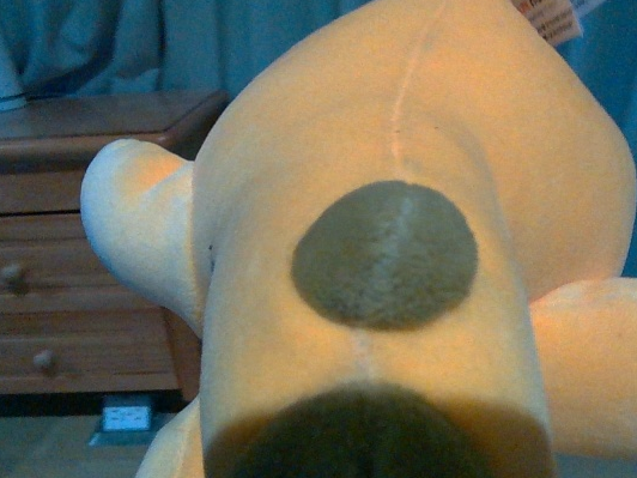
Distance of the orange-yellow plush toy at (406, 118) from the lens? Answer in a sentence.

The orange-yellow plush toy at (406, 118) is at a depth of 7.9 cm.

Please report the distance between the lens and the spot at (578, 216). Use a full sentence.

The distance between the camera and the spot at (578, 216) comes out to 10.4 cm.

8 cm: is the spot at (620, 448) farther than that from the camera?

yes

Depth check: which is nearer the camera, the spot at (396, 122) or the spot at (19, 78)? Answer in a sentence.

Of the two, the spot at (396, 122) and the spot at (19, 78), the one nearest the camera is the spot at (396, 122).

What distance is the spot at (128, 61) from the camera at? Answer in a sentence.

The spot at (128, 61) lies at roughly 82.4 cm from the camera.

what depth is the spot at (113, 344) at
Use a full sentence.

The distance between the camera and the spot at (113, 344) comes out to 73.2 cm.

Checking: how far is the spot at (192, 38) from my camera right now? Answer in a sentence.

Along the camera's viewing axis, the spot at (192, 38) is 81.2 cm out.

